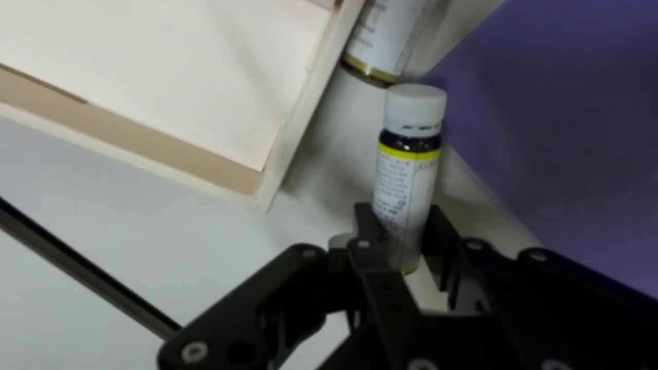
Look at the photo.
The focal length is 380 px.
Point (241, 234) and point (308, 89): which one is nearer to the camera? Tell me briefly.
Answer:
The closer one is point (308, 89).
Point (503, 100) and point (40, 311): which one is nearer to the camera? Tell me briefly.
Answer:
The closer one is point (503, 100).
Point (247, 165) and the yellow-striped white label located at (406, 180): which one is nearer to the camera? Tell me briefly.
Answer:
The closer one is the yellow-striped white label located at (406, 180).
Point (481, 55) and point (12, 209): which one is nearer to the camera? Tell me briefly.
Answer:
The closer one is point (481, 55).
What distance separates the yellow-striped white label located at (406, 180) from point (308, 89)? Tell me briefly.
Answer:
Estimated: 5.1cm.
